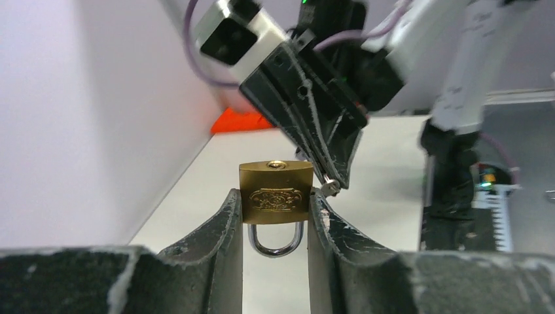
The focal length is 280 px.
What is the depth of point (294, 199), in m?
0.138
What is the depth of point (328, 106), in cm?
24.1
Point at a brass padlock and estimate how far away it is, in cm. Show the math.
Location: (274, 181)
Opposite edges: (241, 193), (310, 191)
Apparent size = sqrt((310 - 241)**2 + (193 - 191)**2) = 69 px
Actual size ~ 3.4 cm
Distance from the camera = focal length * actual size / apparent size = 280 * 3.4 / 69 = 13.8 cm
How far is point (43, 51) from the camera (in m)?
0.614
